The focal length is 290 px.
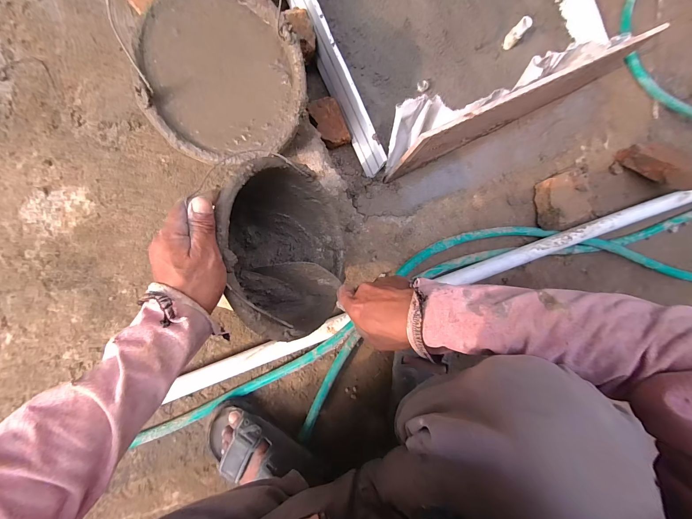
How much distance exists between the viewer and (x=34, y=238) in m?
0.50

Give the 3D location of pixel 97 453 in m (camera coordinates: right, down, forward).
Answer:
(-0.183, 0.143, 0.215)

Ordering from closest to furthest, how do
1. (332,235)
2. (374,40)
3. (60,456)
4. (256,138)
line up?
1. (60,456)
2. (256,138)
3. (332,235)
4. (374,40)

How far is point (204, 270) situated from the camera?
0.26 meters

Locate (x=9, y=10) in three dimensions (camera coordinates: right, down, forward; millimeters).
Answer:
(-574, -426, 497)

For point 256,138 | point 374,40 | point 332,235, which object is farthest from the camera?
point 374,40

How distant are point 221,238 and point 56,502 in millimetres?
220

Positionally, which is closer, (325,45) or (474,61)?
(325,45)

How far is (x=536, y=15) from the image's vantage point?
2.070 ft

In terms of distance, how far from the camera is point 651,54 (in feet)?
2.21

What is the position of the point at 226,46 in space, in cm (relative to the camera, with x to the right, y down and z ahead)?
(-16.2, -28.9, 39.5)

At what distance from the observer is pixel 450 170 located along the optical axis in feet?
1.97

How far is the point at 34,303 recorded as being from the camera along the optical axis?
1.633ft

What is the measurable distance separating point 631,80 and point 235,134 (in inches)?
33.56

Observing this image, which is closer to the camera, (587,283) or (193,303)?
(193,303)

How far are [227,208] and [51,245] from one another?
436mm

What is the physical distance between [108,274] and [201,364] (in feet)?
0.74

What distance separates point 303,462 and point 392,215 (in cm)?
48.0

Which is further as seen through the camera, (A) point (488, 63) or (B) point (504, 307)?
(A) point (488, 63)

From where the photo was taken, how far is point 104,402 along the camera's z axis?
0.21 meters

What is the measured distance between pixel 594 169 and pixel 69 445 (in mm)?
926

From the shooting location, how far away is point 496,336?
0.824 ft

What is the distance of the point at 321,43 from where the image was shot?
1.757ft
